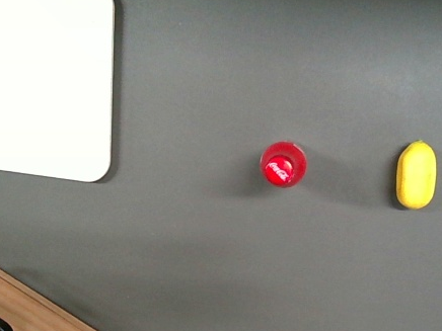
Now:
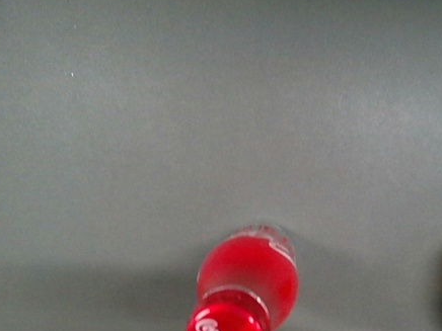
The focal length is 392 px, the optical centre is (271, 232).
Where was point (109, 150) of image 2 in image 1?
[200, 98]
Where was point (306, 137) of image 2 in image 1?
[314, 90]
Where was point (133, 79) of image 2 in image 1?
[214, 55]
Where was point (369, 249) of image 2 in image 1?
[348, 157]
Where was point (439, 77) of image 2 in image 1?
[392, 54]
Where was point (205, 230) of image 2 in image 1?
[255, 145]
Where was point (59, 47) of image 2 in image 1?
[171, 36]
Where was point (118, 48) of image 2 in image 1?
[205, 36]
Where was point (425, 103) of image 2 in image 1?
[383, 70]
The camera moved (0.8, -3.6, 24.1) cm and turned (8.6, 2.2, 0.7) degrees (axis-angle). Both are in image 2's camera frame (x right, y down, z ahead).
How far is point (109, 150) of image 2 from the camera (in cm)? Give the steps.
Match in image 1: (200, 98)
Lens distortion: small
Corrected for the turn = (200, 98) rotated by (-8.6, -2.2, -0.7) degrees = (186, 161)
Parallax in x = 186 - 109 = 77 px
Pixels from centre = 186 - 271 = -85 px
Depth = (focal length * move right - pixels from centre * move ahead) / parallax = (392 * 0.8 - (-85) * 24.1) / 77 = (313.6 - (-2048.5)) / 77 = 2362.1 / 77 = 30.7 cm
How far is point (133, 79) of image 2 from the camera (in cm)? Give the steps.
Match in image 1: (214, 55)
Lens distortion: small
Corrected for the turn = (214, 55) rotated by (-8.6, -2.2, -0.7) degrees = (200, 122)
Parallax in x = 200 - 133 = 67 px
Pixels from centre = 200 - 271 = -71 px
Depth = (focal length * move right - pixels from centre * move ahead) / parallax = (392 * 0.8 - (-71) * 24.1) / 67 = (313.6 - (-1711.1)) / 67 = 2024.7 / 67 = 30.2 cm
